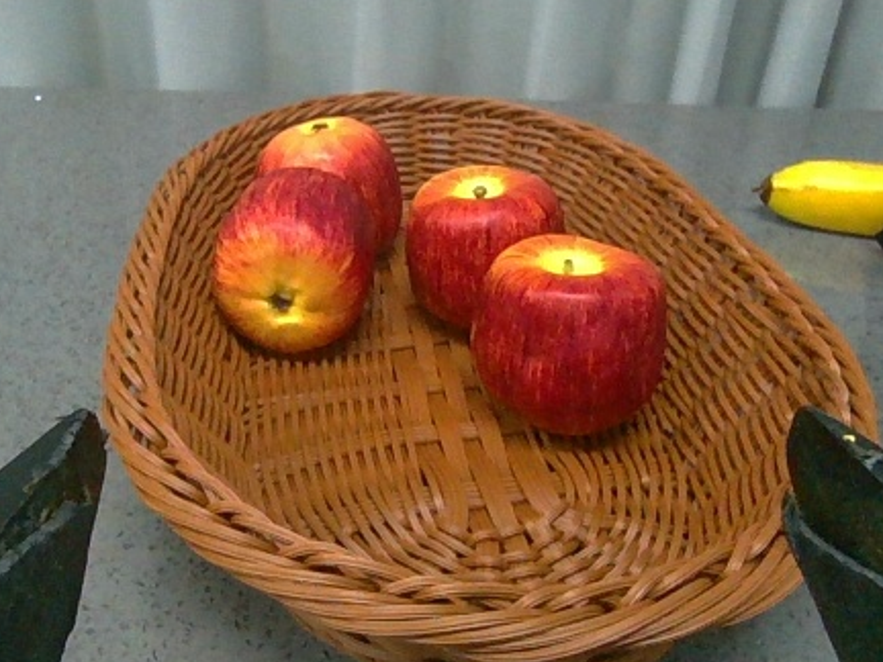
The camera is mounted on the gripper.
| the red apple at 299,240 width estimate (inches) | 2.5 |
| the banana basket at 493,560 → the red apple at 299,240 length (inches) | 5.2 |
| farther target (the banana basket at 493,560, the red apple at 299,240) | red apple |
